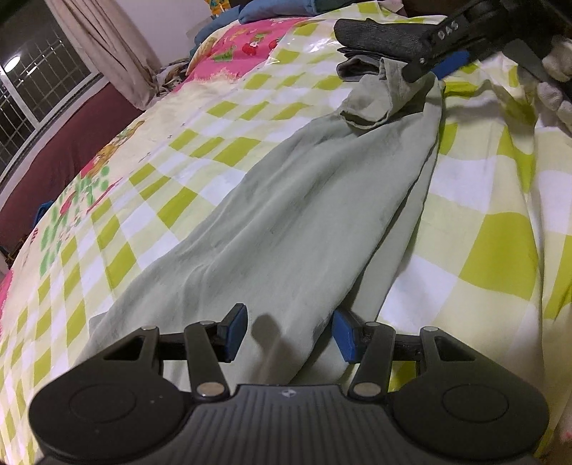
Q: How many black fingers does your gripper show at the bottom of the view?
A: Your gripper shows two black fingers.
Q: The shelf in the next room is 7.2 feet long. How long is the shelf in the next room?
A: 7.2 feet
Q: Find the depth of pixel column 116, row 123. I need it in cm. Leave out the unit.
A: 150.1
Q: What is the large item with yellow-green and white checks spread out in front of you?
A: A bedsheet
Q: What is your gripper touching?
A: The grey garment
